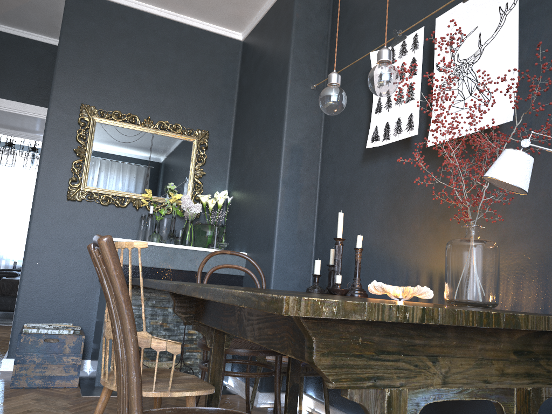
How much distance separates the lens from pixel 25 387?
2906 mm

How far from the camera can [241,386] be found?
3235mm

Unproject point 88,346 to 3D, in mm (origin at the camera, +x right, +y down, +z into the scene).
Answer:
(-1415, 995, 3611)

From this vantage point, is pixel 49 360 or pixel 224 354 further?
pixel 49 360

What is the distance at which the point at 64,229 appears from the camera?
11.9 ft

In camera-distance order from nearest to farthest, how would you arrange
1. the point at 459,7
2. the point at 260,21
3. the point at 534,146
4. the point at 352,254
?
the point at 534,146 → the point at 459,7 → the point at 352,254 → the point at 260,21

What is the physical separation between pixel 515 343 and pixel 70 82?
3645 mm

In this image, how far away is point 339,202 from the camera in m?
3.04

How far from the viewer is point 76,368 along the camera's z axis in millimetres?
3030

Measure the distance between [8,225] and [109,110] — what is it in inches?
228

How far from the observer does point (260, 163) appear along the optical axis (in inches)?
141

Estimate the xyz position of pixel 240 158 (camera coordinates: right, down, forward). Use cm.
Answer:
(-30, -47, 400)

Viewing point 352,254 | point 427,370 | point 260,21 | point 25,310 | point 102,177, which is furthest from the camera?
point 260,21

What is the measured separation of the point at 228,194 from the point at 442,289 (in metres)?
2.40

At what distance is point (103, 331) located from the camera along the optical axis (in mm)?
1674

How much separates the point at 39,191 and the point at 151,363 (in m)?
1.53

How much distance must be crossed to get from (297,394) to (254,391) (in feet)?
2.20

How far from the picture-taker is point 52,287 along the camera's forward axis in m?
3.55

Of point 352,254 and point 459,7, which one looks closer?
point 459,7

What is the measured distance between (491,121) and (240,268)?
147 centimetres

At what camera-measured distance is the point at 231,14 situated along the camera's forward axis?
4.08m

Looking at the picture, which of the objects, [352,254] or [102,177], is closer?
[352,254]

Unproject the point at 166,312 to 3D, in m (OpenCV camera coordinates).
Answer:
(-0.88, 0.79, 3.83)
